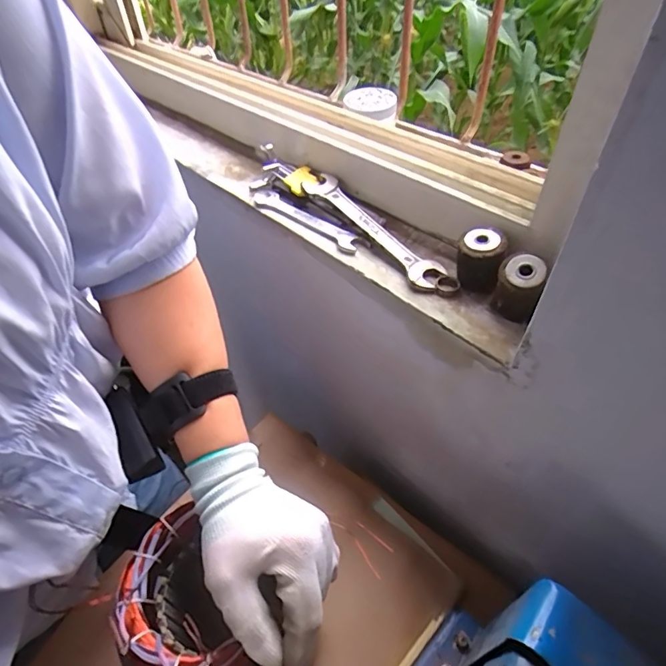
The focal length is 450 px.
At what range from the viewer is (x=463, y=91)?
6.482 ft

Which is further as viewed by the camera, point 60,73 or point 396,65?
point 396,65

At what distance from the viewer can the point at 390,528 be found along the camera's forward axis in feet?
1.700

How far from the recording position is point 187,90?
2.048 ft

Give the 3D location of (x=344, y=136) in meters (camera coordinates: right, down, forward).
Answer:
(0.013, -0.218, 0.498)

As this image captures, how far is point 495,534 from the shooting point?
48.0 cm

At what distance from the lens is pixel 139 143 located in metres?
0.309

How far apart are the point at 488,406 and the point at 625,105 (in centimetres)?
23.8

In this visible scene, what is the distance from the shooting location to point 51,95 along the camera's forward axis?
238 mm

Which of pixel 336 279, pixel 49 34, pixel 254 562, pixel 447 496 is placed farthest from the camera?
pixel 447 496

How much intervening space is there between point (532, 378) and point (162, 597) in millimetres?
341

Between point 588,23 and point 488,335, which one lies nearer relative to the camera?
point 488,335

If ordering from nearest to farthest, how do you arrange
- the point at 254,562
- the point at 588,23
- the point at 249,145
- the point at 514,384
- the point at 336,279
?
the point at 254,562, the point at 514,384, the point at 336,279, the point at 249,145, the point at 588,23

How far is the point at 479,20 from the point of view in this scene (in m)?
1.313

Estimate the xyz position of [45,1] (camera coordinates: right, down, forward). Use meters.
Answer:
(-0.144, -0.166, 0.225)

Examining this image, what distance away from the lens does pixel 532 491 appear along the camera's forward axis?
395 mm

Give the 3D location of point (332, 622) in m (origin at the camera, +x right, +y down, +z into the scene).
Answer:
(0.000, 0.304, 0.473)

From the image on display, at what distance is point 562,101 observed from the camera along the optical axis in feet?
7.035

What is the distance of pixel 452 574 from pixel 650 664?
0.806 feet

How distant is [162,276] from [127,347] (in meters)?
0.062

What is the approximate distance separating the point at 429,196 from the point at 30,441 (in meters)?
0.364

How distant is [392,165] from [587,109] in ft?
0.588

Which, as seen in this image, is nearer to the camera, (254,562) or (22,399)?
(22,399)
